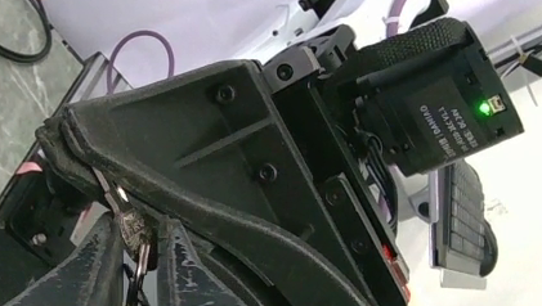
(1) Quick sanity check: the surface at [207, 247] more than 31 centimetres out from the camera? (Y/N)
Solution: N
(2) Give me the depth of the surface at [339, 190]. Measure in cm.
Solution: 19.3 centimetres
(3) which one is more distant the surface at [182, 233] or the surface at [210, 193]
Solution: The surface at [210, 193]
(4) Looking at this photo, what's the depth of the surface at [169, 257], in cm?
Solution: 10.7 centimetres
(5) how far is the surface at [207, 247] from the surface at [182, 233] in real life
Measure in cm.
Solution: 4.3 centimetres
(6) Please tell me whether the surface at [312, 199] or the surface at [85, 181] is farther from the camera.
Solution: The surface at [312, 199]
